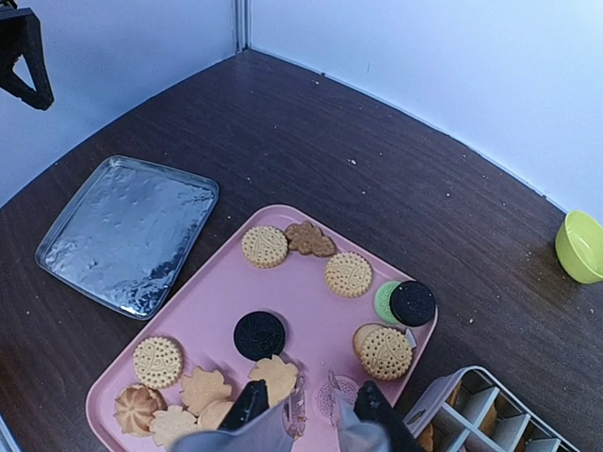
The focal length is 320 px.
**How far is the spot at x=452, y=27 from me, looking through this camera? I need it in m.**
0.39 m

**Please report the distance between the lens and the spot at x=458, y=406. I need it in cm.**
24 cm

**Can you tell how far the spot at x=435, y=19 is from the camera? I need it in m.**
0.40 m

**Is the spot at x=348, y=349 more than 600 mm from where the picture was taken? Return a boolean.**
false

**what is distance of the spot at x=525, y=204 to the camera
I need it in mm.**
416 mm

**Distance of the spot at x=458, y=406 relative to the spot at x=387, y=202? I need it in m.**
0.25 m

